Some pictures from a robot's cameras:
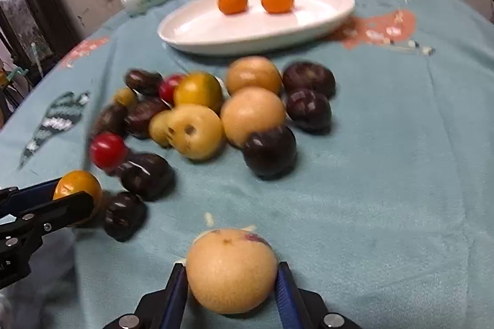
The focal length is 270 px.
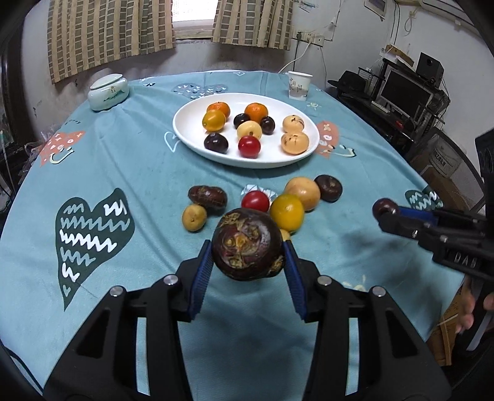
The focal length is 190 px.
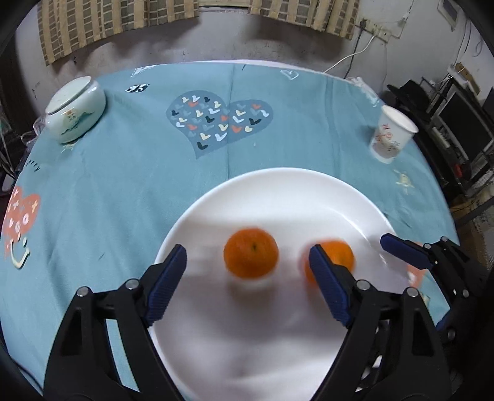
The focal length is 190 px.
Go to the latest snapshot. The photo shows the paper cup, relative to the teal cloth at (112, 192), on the right.
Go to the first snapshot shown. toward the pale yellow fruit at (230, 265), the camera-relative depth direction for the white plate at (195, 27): closer
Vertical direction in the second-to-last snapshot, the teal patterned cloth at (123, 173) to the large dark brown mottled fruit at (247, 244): down.
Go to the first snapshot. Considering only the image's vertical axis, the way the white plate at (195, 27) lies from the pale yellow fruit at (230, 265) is up.
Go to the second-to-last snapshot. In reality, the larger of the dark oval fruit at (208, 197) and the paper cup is the paper cup.
